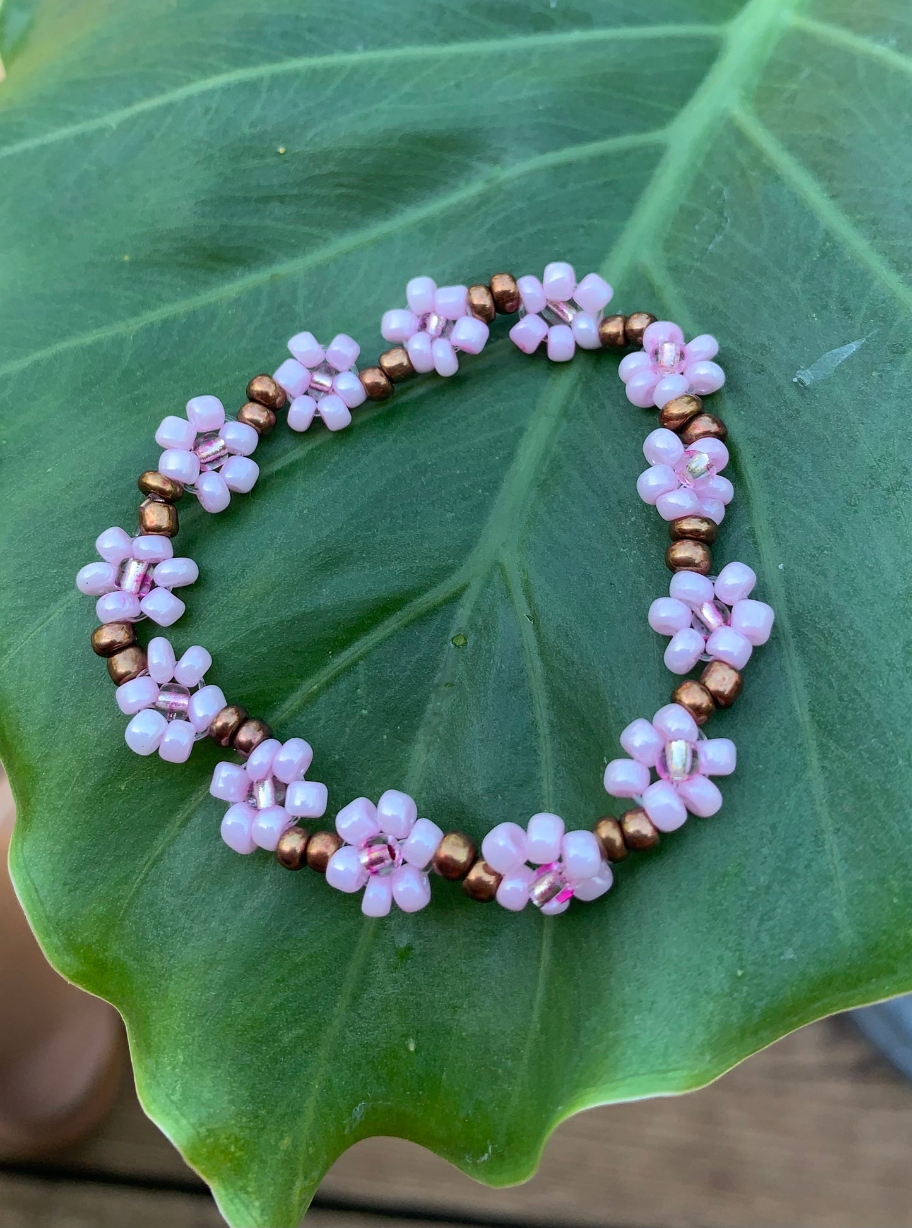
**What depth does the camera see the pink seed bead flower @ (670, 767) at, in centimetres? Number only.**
10

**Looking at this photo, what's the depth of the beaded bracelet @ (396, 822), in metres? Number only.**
0.10

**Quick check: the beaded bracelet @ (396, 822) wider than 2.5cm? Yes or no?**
yes

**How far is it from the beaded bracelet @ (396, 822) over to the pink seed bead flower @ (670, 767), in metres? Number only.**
0.02

